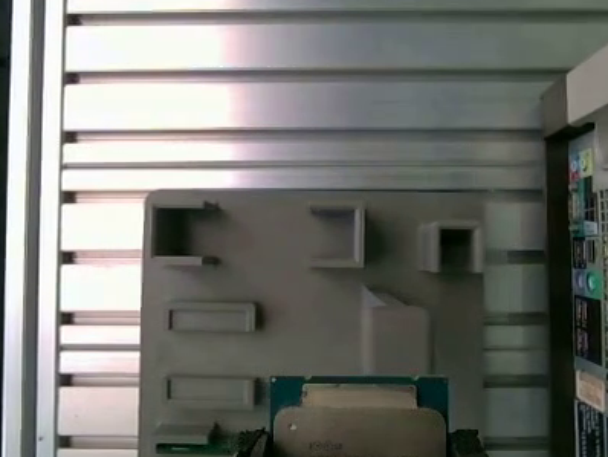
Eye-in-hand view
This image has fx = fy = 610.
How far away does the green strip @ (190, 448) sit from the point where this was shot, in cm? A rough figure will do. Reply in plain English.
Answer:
Close to 37 centimeters.
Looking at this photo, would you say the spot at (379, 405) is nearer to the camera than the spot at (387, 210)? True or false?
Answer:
true
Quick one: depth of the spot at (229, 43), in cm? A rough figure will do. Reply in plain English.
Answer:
40 centimeters or so.
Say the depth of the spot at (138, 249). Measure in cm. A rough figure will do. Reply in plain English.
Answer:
Roughly 40 centimeters.
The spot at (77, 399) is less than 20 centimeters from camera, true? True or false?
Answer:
false
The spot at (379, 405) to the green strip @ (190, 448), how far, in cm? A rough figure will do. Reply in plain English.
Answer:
Roughly 25 centimeters in a straight line.
